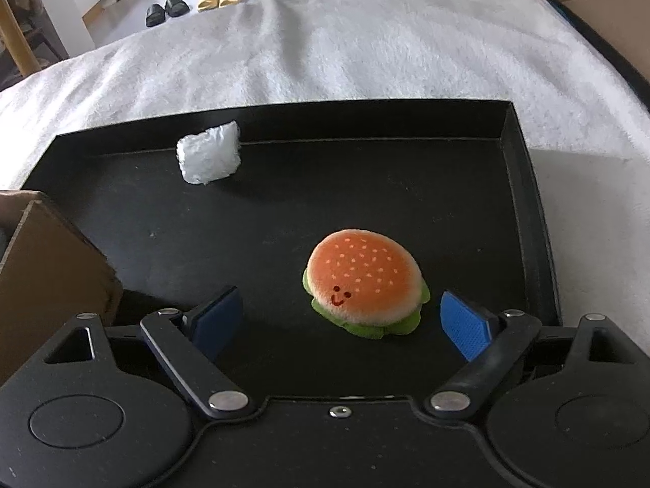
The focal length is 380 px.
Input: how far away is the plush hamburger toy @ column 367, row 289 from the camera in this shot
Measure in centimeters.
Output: 16.3cm
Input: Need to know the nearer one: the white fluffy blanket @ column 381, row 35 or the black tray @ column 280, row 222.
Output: The black tray
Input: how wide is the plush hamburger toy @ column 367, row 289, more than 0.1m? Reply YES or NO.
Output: NO
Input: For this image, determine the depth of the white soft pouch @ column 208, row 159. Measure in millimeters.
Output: 236mm
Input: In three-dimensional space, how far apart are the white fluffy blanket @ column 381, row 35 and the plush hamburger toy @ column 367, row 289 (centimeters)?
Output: 29.8cm
